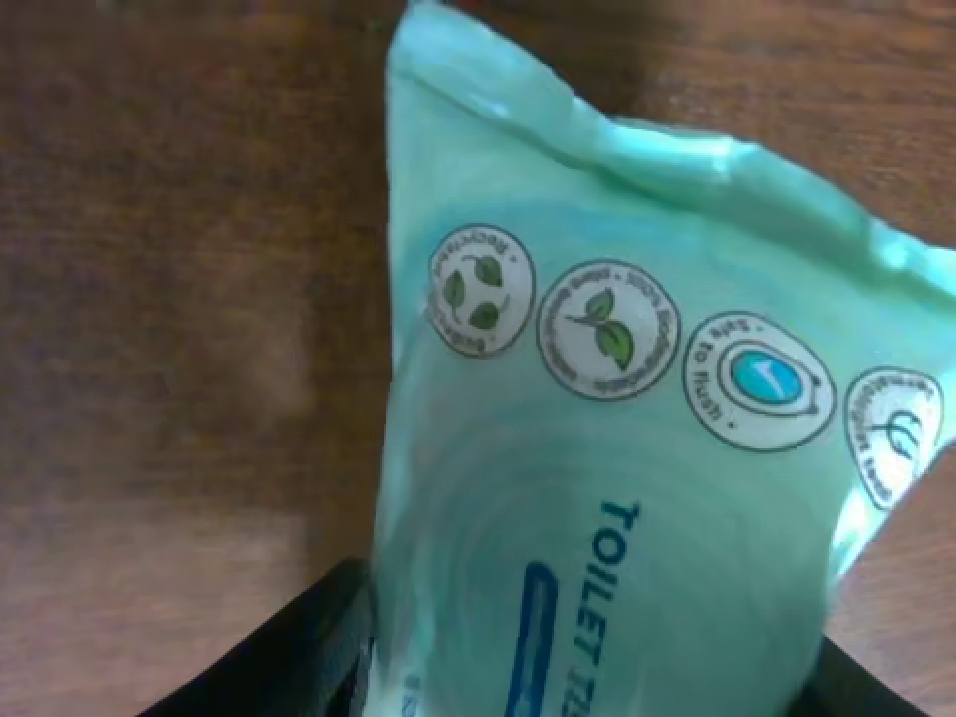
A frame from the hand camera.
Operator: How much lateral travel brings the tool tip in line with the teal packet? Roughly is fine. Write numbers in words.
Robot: Right by nineteen millimetres.
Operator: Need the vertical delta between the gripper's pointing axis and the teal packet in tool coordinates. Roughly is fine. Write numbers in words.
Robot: Up by forty-one millimetres.
